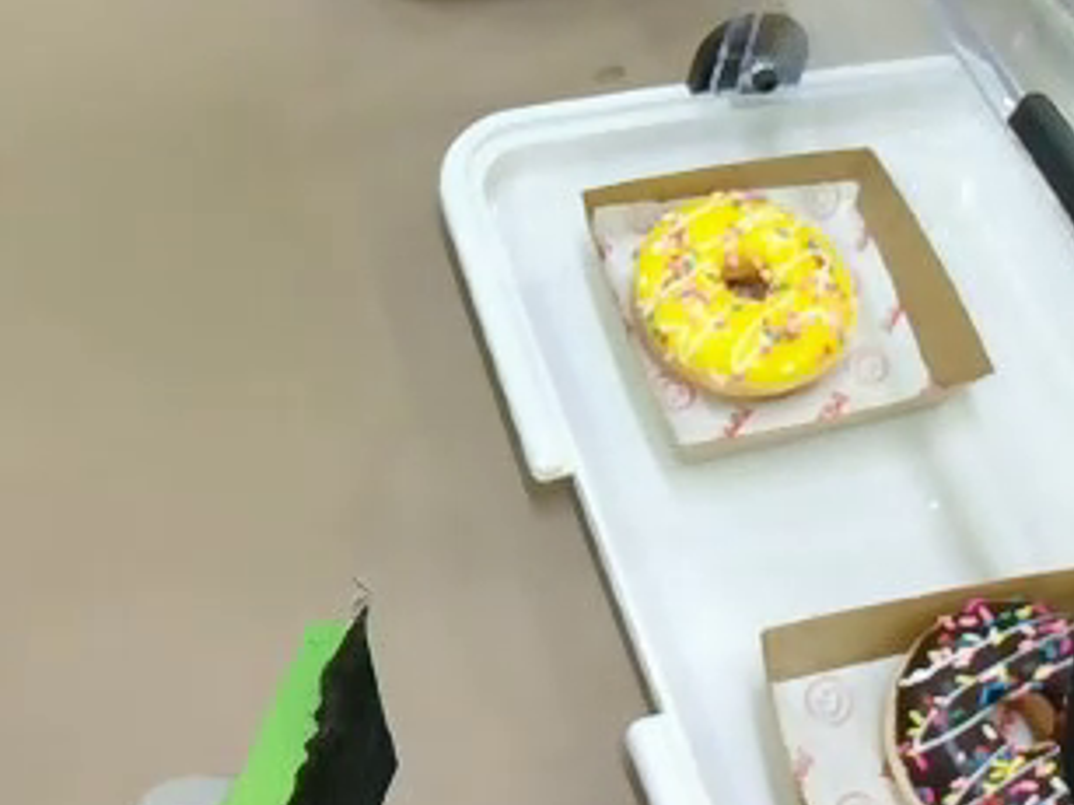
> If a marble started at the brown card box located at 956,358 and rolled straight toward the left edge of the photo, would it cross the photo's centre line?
yes
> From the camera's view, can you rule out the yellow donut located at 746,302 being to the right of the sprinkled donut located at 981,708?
yes
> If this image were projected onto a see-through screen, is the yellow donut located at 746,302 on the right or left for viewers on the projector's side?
right
